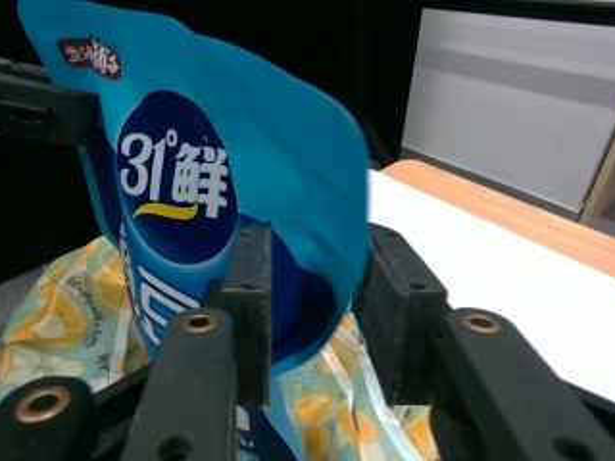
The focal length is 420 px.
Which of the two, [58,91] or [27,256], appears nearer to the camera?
[58,91]

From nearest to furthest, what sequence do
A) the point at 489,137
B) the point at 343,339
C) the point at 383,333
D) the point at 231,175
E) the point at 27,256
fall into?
the point at 383,333, the point at 231,175, the point at 343,339, the point at 27,256, the point at 489,137

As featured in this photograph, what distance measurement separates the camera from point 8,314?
4.001ft

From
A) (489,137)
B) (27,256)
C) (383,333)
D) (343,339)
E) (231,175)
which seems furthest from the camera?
(489,137)

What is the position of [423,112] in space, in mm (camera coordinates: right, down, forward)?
(442, -453, 1631)

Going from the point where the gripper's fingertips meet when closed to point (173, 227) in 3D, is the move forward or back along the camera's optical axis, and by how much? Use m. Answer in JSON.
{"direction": "forward", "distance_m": 0.041}

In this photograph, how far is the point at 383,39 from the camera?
1310mm

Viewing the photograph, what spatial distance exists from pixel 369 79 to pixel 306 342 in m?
1.377

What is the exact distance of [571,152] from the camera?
1.323 metres

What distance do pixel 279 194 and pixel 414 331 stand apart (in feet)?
0.181

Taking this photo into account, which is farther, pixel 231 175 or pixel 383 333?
pixel 231 175

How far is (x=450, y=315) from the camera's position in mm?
71

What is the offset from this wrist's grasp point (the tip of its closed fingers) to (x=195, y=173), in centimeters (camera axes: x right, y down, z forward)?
(-4.0, -2.6, 2.9)

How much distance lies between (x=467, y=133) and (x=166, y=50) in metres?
1.568

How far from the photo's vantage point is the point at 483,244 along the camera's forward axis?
42.8 cm

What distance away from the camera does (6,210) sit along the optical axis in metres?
1.075

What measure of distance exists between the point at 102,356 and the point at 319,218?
22.1cm

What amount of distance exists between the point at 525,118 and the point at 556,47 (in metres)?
0.218

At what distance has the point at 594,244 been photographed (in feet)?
1.470

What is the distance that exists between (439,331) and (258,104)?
78 mm

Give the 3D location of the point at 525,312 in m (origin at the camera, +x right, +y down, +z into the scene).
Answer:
(0.179, 0.068, 0.357)

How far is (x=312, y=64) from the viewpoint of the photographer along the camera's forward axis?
1.361 m

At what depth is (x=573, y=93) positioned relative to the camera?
1249 millimetres

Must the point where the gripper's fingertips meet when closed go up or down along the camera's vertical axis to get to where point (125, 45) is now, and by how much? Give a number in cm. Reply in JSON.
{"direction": "up", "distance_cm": 7.2}

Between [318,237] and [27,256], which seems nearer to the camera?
[318,237]

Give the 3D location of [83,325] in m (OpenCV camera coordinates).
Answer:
(-0.147, 0.063, 0.263)

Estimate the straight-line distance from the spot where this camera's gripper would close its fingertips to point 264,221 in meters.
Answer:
0.020
